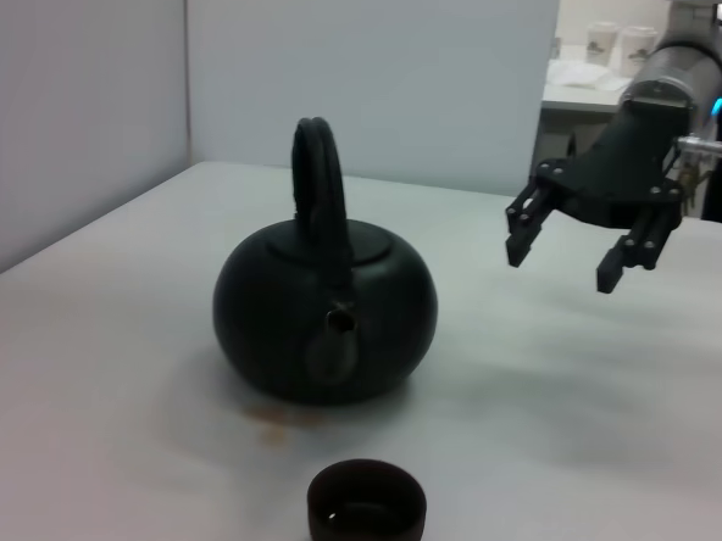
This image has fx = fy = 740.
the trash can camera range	no trash can visible
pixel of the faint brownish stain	(270,419)
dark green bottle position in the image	no dark green bottle visible
